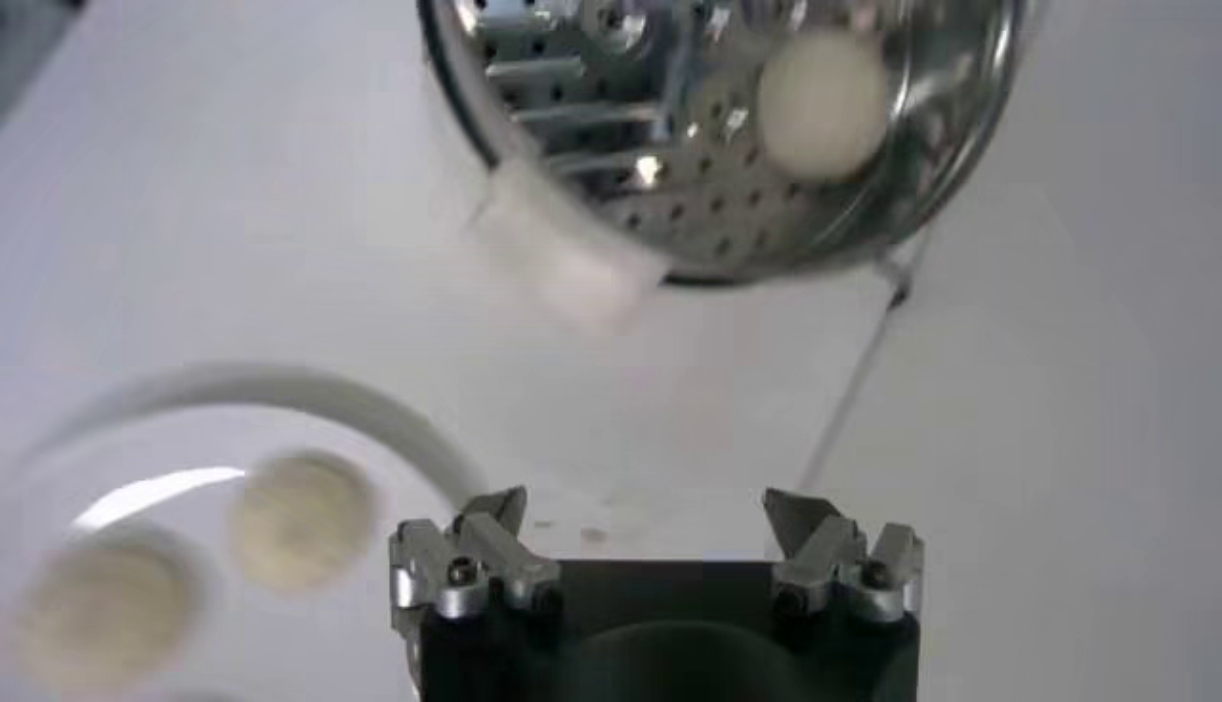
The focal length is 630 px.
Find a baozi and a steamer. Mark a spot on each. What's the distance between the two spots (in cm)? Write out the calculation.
Baozi: pixel (821, 98), depth: about 31.8 cm
Steamer: pixel (575, 77), depth: about 31.6 cm
Offset across the image: about 12.6 cm
Depth offset = 31.8 - 31.6 = 0.2 cm
Straight-line distance = sqrt(offset across the image^2 + depth offset^2) = sqrt(12.6^2 + 0.2^2) = 12.6 cm
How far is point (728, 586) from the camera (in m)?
0.154
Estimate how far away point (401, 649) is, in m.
0.441
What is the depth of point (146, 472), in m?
0.379
